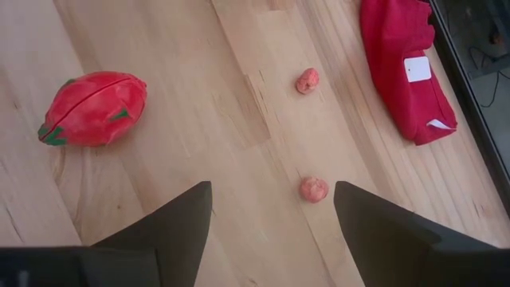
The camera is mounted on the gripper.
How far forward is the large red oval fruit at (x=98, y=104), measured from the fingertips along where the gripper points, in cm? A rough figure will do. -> 7 cm
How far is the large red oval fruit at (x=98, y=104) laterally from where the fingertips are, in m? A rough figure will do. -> Left 0.11 m
